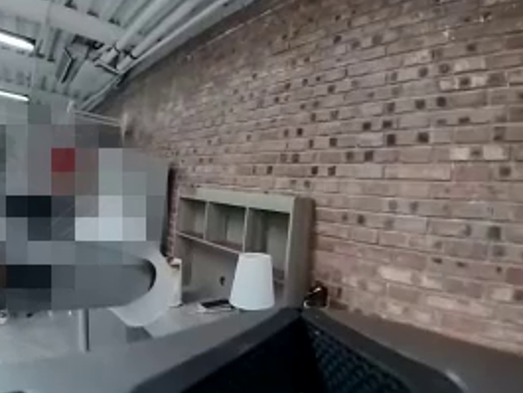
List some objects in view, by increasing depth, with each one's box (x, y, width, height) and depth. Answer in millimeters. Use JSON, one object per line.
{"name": "white lamp", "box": [229, 253, 45, 57], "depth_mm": 955}
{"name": "gray shelf unit", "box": [176, 188, 136, 118], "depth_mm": 1458}

